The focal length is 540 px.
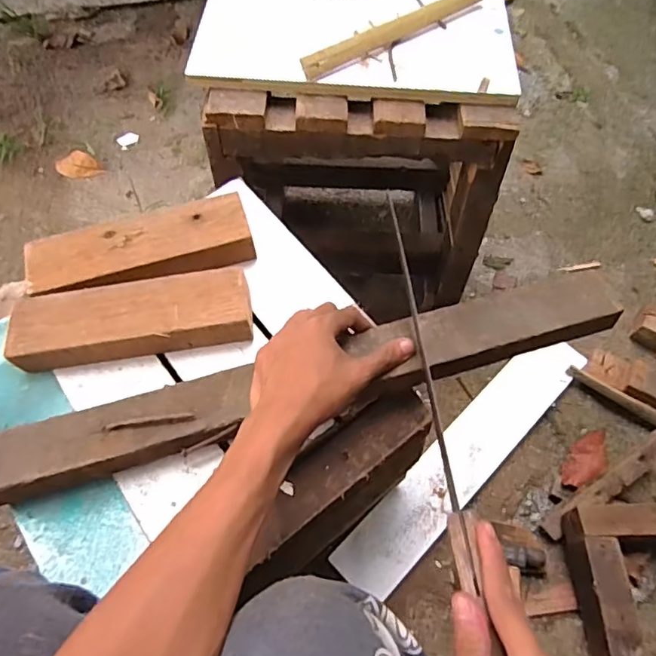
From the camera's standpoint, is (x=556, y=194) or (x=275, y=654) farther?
(x=556, y=194)

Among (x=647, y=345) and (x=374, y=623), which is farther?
(x=647, y=345)

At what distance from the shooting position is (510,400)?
0.812 m

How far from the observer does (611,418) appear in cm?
81.7

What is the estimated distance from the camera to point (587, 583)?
65.7 cm

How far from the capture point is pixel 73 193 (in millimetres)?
1066

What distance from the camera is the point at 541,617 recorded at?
68.9 centimetres

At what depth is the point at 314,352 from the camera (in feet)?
1.303

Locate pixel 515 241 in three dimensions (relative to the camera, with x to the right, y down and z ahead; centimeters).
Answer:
(35.0, -16.1, 99.1)

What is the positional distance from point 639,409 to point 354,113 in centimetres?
59.7

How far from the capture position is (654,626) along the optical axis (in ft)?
2.210

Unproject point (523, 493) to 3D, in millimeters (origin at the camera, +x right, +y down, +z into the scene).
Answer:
(281, 238, 768)

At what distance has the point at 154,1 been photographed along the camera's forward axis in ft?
4.359

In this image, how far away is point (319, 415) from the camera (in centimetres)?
37.9

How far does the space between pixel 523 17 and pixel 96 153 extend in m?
1.076

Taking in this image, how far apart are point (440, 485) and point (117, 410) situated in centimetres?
47.6

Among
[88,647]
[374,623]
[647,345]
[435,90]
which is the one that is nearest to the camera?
[88,647]

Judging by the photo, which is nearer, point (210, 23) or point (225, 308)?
point (225, 308)

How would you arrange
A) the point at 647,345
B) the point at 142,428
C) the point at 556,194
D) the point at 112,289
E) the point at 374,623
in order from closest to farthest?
the point at 374,623 < the point at 142,428 < the point at 112,289 < the point at 647,345 < the point at 556,194

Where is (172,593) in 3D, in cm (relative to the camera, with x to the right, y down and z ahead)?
(-7.7, 13.1, 26.7)

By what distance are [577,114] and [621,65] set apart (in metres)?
0.213

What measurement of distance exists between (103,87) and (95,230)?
868mm

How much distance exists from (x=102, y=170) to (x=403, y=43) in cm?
72.6
